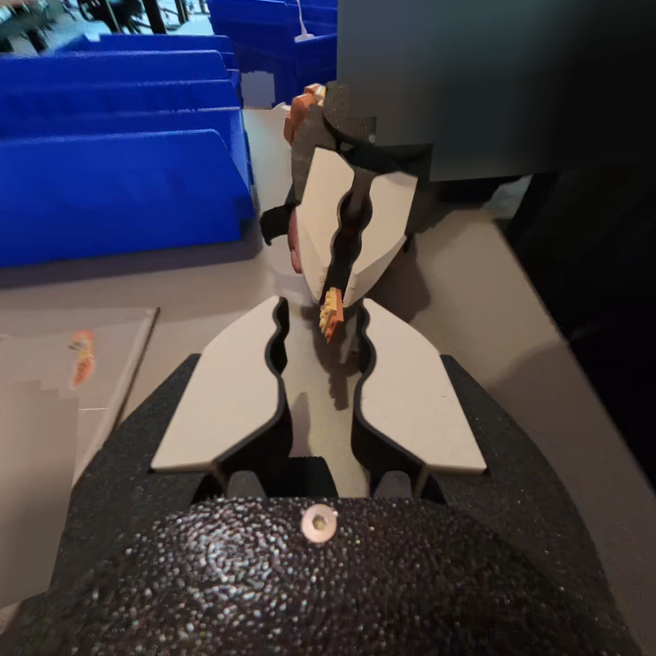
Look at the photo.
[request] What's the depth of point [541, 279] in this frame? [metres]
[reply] The camera is 0.260 m from point [541, 279].
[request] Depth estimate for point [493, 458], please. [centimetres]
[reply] Roughly 6.4 cm from the viewpoint.
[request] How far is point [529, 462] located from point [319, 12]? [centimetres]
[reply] I'd say 98.4 cm.
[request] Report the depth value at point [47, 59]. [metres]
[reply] It's about 0.290 m away.
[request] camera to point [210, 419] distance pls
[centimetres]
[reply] It's about 7.0 cm away.
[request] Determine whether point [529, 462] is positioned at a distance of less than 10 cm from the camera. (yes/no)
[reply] Yes.
